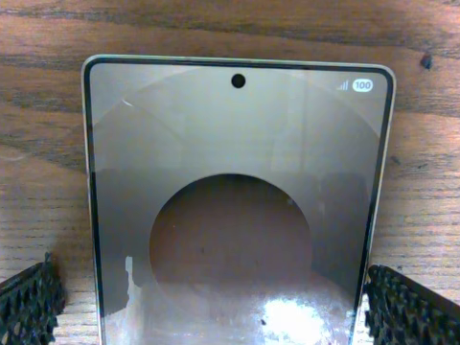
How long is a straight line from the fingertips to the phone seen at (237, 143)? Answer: 4.3 centimeters
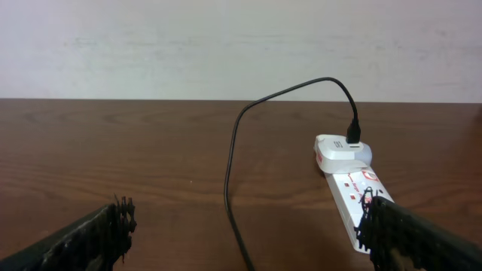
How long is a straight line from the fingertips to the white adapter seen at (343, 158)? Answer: 26.8 centimeters
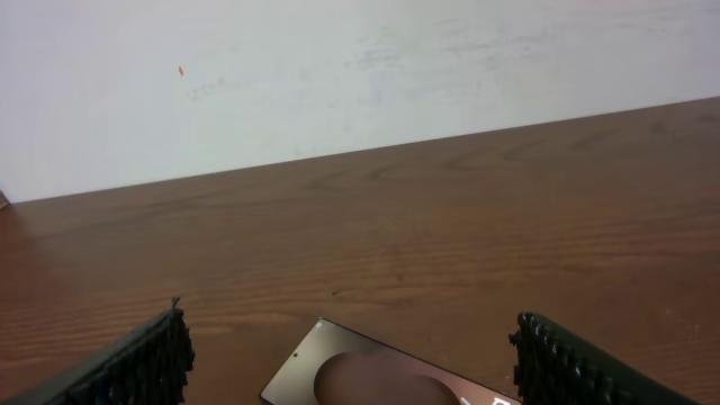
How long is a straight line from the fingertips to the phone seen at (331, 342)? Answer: 20.4 centimeters
